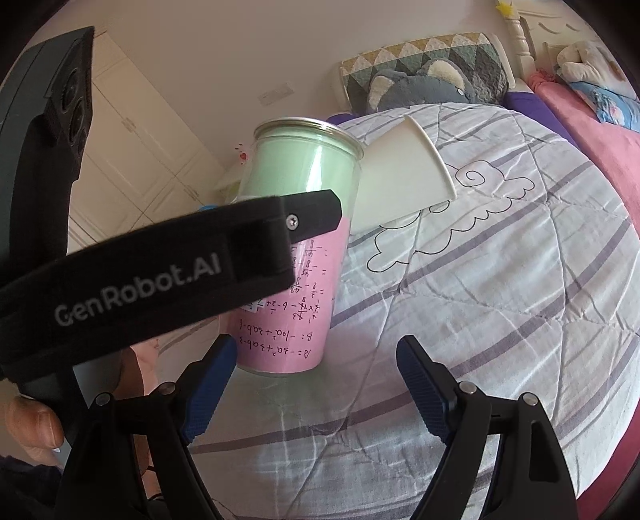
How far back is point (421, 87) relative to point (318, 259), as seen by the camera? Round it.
18 inches

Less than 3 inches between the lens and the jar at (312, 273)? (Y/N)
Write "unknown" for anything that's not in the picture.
N

